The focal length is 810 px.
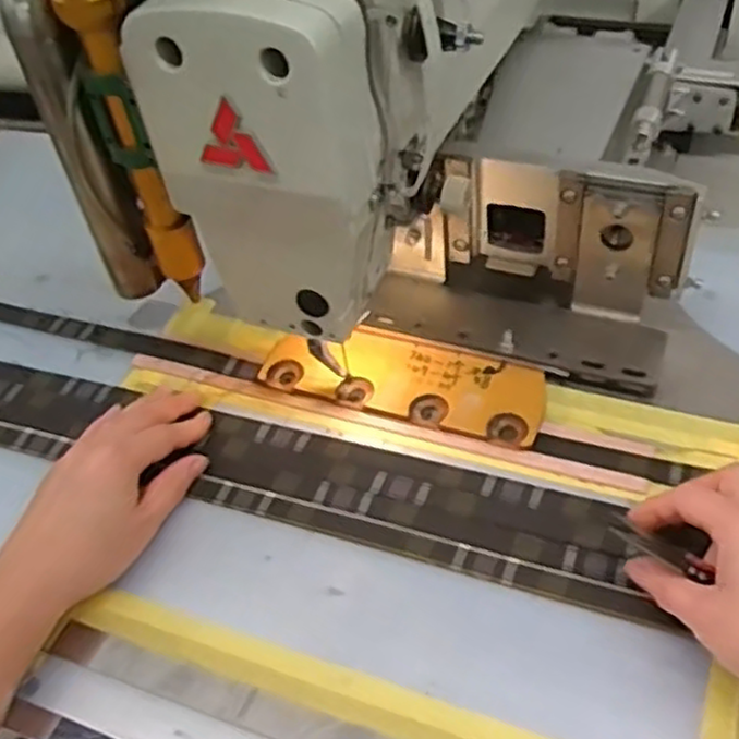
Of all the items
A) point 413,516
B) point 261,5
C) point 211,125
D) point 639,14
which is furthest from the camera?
point 639,14

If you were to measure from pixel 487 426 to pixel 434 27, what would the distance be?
0.235 m

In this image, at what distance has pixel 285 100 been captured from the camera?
1.109 ft

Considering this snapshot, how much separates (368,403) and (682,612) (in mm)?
226

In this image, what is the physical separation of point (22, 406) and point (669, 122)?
0.524m

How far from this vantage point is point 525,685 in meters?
0.389

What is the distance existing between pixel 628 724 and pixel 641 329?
0.247 m

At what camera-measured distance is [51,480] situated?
0.449 m

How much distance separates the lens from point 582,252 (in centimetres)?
50.3

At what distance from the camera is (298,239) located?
1.276 feet

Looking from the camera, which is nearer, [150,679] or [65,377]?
[150,679]

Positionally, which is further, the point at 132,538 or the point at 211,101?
the point at 132,538

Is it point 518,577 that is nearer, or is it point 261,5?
point 261,5

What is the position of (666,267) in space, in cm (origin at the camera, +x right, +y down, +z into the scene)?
(18.1, -6.2, 48.8)

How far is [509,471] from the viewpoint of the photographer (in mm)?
465

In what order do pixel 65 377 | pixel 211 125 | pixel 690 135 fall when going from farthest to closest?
pixel 690 135 → pixel 65 377 → pixel 211 125

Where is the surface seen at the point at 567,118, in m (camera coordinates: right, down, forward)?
(0.136, -0.173, 0.557)

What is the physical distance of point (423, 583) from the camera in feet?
1.398

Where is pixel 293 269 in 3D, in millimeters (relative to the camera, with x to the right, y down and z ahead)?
(-38, -50, 412)

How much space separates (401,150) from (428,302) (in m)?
0.171

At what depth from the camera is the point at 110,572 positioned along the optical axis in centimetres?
43.8

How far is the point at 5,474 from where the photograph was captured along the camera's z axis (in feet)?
1.679

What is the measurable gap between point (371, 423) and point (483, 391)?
7.3 centimetres
